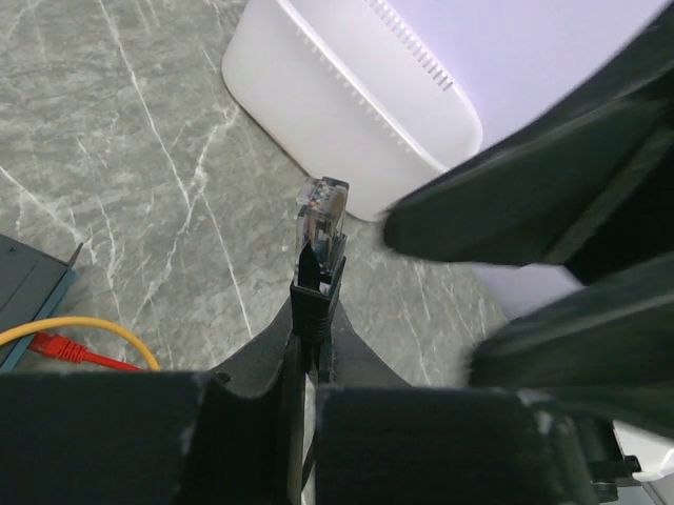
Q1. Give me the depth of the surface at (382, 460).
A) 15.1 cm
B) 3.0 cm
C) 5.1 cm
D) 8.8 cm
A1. B

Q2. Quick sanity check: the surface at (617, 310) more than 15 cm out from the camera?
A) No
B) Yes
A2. A

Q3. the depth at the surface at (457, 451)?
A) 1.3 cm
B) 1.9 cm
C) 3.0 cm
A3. C

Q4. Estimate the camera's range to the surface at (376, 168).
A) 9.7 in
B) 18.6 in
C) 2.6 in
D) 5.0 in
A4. B

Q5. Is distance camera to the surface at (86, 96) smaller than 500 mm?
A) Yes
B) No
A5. A

